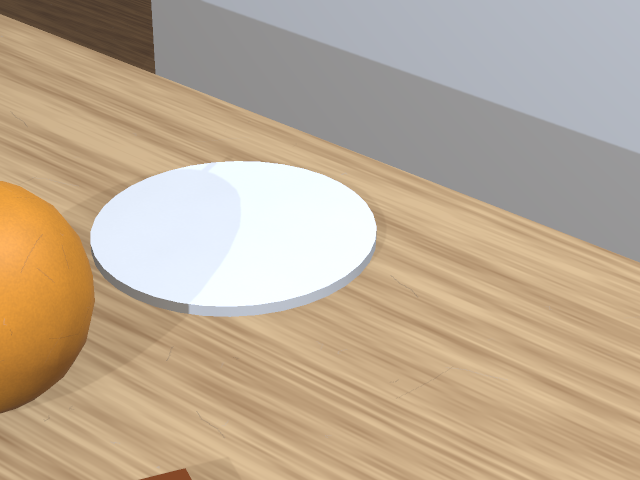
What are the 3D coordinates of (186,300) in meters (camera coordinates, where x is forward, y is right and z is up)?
(0.607, -0.045, -0.020)

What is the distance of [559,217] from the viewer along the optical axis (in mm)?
1098

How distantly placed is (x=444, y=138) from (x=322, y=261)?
517mm

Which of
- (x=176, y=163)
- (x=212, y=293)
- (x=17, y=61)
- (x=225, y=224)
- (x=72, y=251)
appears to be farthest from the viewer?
(x=17, y=61)

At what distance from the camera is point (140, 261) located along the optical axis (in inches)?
24.77

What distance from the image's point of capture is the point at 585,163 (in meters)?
1.068

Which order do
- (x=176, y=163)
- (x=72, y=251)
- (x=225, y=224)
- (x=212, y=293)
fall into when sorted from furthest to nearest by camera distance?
(x=176, y=163) → (x=225, y=224) → (x=212, y=293) → (x=72, y=251)

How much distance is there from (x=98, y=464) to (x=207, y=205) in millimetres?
149

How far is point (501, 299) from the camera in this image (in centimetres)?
61.4

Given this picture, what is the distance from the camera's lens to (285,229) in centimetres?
64.7

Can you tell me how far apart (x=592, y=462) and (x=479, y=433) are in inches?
1.39

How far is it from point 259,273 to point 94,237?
64mm

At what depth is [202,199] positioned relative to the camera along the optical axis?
666 millimetres

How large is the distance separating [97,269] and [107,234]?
18 mm

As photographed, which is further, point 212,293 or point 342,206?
point 342,206

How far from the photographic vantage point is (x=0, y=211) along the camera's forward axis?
1.748ft

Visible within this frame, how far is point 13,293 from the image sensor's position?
522mm

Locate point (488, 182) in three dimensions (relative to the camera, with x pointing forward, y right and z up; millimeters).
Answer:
(1125, 104, 36)

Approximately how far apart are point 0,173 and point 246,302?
138 mm

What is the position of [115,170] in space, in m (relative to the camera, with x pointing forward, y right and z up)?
(0.694, -0.078, 0.027)

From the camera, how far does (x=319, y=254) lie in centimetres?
63.2
